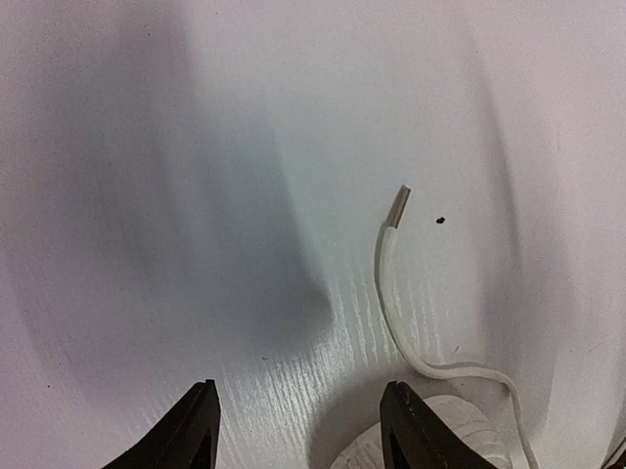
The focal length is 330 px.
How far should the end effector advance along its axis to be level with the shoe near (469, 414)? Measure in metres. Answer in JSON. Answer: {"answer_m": 0.016}
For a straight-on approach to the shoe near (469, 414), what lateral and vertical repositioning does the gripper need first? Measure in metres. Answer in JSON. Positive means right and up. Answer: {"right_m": 0.078, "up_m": -0.049}
